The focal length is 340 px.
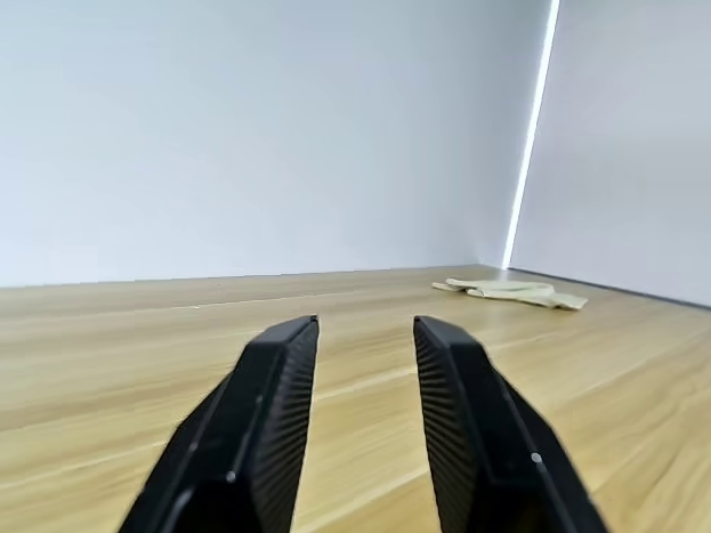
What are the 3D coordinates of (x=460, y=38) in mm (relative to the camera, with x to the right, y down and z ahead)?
(248, -536, 849)

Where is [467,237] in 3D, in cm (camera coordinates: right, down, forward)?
(32.6, -8.2, 101.1)

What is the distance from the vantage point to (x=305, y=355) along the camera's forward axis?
0.266 feet

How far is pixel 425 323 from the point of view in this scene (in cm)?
8.5

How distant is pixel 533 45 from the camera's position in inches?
38.18

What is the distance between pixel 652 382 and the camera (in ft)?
1.166

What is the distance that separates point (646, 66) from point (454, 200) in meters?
0.520

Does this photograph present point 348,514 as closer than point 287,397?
No

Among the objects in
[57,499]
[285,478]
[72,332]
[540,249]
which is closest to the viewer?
[285,478]

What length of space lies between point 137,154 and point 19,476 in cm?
48.7

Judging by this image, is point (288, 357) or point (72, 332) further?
point (72, 332)

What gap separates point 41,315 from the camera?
401 mm

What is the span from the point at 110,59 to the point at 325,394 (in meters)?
0.555

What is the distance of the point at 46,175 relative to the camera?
1.604 ft

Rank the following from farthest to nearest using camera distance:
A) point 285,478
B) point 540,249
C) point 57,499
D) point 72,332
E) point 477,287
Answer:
point 540,249 > point 477,287 > point 72,332 > point 57,499 > point 285,478

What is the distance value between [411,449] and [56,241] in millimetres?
575

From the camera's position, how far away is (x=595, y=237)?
2.988 feet

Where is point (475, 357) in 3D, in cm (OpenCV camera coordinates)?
(2.4, 1.9, 6.9)

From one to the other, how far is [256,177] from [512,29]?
0.785 metres

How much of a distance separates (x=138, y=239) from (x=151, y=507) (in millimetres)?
618

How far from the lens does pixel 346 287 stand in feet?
2.177

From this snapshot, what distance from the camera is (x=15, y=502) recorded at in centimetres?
16.2

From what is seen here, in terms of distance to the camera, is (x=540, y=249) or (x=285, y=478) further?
(x=540, y=249)
